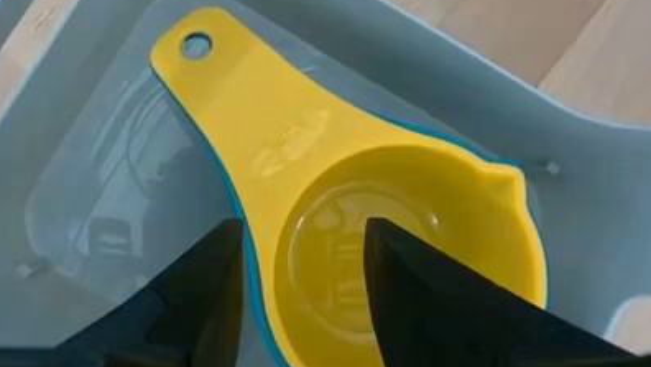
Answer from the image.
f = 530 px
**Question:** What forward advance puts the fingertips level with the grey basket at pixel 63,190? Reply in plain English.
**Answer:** The remaining forward travel before the fingers are even with the grey basket at pixel 63,190 is 83 mm.

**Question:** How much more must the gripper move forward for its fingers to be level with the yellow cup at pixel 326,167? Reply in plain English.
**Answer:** Moving straight along its axis, the tool tip reaches the level of the yellow cup at pixel 326,167 after 41 mm.

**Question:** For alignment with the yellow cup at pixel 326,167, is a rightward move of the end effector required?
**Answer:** Yes

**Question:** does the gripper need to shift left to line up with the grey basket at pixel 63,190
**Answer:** Yes

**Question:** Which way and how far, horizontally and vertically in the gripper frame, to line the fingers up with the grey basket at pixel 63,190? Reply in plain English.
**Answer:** Aligning the claw with the grey basket at pixel 63,190 in the tool frame takes 81 mm to the left and 28 mm down.

